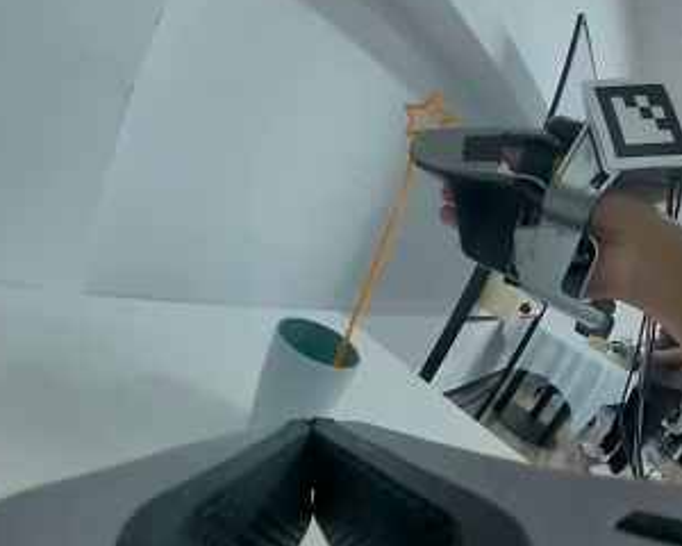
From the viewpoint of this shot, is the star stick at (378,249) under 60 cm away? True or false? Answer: False.
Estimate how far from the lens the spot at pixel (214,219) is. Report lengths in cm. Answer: 65.1 cm.
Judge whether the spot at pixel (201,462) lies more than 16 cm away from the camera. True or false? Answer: False.
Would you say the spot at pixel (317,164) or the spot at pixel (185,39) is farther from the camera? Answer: The spot at pixel (317,164).
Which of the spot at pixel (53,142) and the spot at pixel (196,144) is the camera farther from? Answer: The spot at pixel (196,144).
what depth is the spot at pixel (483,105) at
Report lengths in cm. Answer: 106.9 cm.
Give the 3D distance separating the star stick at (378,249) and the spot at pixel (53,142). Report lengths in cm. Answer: 86.7 cm.
